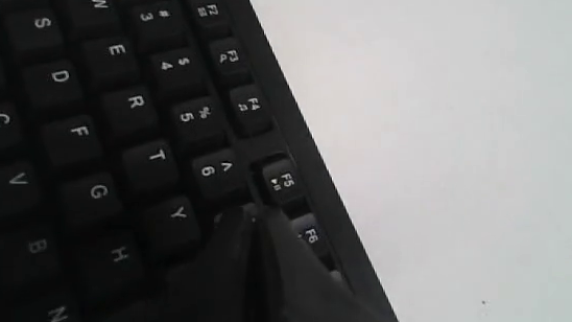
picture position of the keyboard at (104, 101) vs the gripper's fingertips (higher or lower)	Higher.
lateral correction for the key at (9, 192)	Left.
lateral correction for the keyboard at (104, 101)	Left.
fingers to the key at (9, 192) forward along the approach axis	2.4 cm.
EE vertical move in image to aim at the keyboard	Up.
